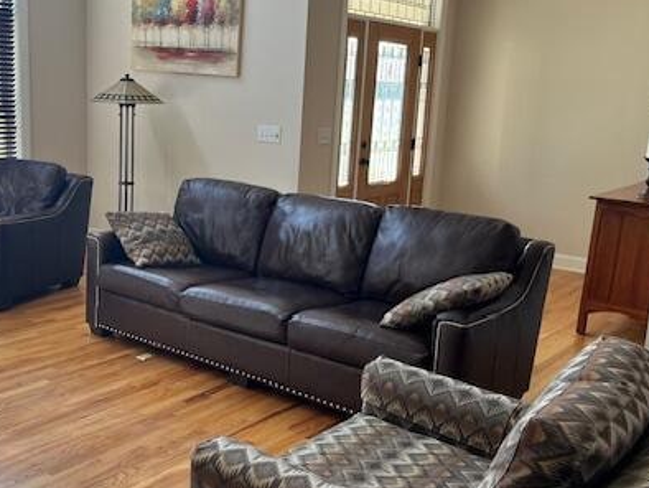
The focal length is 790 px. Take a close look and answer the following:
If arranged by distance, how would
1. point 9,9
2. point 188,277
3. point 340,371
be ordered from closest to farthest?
1. point 340,371
2. point 188,277
3. point 9,9

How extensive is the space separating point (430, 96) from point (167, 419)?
4.89 meters

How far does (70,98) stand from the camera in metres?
6.83

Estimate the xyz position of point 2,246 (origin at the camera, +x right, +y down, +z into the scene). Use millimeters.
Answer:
(-2021, 15, 4823)

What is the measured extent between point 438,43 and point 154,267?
4.22 m

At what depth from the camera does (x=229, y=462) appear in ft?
6.19

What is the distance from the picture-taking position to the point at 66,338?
4.53 meters

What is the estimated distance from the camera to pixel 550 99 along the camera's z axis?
720 centimetres

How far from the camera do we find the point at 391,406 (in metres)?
2.53

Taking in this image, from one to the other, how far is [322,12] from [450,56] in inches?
89.7

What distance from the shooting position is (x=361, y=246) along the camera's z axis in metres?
4.09

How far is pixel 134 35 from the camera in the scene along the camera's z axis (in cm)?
650

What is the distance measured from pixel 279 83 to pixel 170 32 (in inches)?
45.2

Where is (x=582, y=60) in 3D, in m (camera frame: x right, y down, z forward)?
(2.18, -1.56, 6.99)

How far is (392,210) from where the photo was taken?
4.13 m

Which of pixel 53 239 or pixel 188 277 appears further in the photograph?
pixel 53 239

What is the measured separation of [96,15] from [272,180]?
7.70 ft

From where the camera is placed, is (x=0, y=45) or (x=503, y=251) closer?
(x=503, y=251)

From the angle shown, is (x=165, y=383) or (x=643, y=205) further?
(x=643, y=205)

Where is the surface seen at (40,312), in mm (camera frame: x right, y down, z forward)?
(-1842, 444, 5001)

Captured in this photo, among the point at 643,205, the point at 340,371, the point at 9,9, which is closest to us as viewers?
the point at 340,371

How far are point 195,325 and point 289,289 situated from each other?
517 mm

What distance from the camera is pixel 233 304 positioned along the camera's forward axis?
12.7 feet
